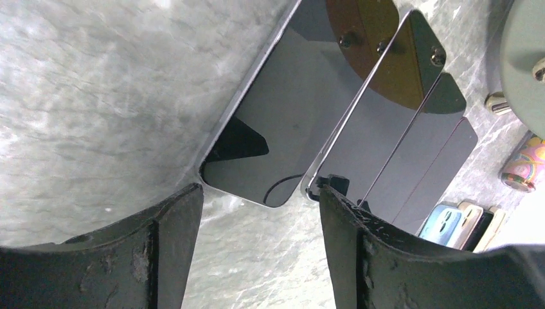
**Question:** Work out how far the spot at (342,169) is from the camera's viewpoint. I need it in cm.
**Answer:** 20.9 cm

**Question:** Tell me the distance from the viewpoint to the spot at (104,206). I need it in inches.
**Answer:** 5.2 in

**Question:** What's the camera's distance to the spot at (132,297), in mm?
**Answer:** 76 mm

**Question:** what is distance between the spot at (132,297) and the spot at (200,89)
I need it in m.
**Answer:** 0.092 m

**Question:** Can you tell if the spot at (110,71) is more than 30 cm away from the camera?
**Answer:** no

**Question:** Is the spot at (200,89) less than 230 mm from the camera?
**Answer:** yes

